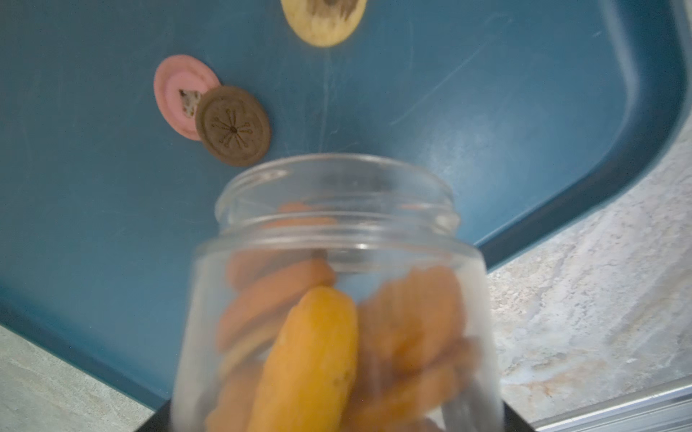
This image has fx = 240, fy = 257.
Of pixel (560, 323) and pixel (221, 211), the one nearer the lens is pixel (221, 211).
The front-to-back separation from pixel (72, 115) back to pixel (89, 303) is 6 centimeters.
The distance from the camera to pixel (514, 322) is 15 centimeters.
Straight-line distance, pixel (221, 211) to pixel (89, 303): 13 centimeters.
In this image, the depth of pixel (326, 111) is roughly 10 centimeters.
